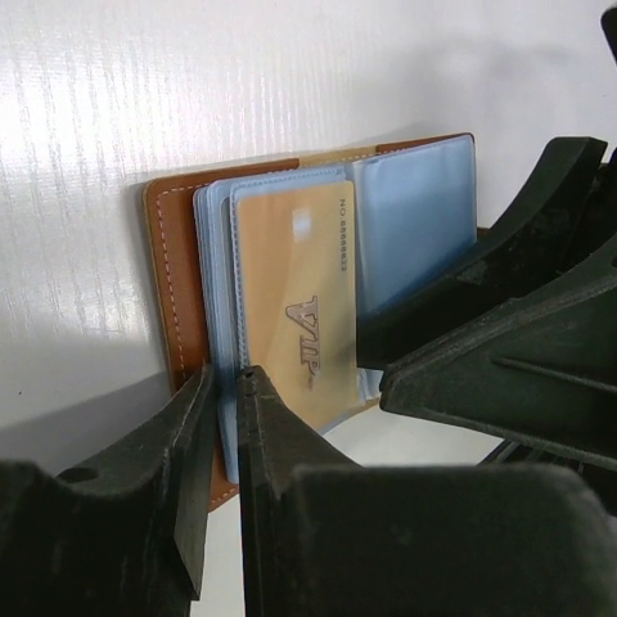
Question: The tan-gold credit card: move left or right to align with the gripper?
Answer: left

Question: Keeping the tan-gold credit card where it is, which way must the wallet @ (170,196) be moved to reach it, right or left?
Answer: right

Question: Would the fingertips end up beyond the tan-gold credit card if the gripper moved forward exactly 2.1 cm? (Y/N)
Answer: N

